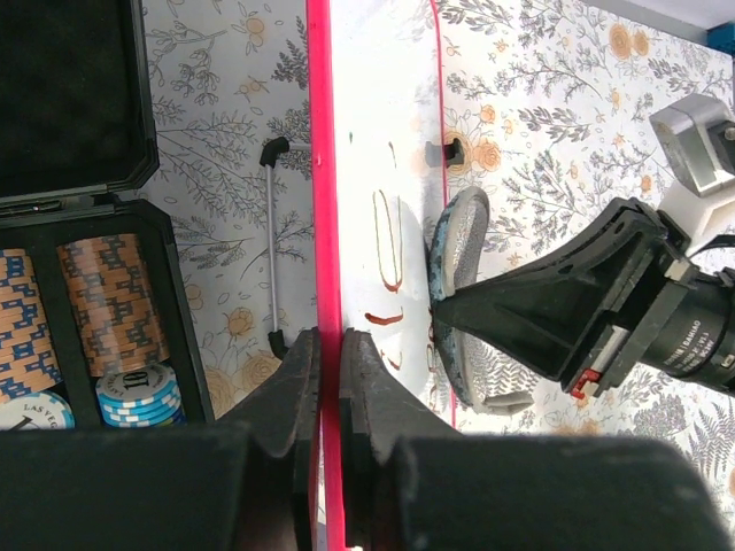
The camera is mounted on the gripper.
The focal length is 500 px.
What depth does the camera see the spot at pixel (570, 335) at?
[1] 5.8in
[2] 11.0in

[2] 11.0in

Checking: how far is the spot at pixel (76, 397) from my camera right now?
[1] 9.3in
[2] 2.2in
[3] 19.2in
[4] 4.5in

[1] 9.3in

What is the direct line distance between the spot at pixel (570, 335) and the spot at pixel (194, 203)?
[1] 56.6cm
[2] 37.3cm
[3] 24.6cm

[3] 24.6cm

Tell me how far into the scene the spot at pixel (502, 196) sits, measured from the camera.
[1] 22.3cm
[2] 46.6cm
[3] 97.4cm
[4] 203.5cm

[2] 46.6cm

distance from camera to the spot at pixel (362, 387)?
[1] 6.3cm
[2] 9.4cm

[2] 9.4cm

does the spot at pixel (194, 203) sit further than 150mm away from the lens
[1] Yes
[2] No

[1] Yes

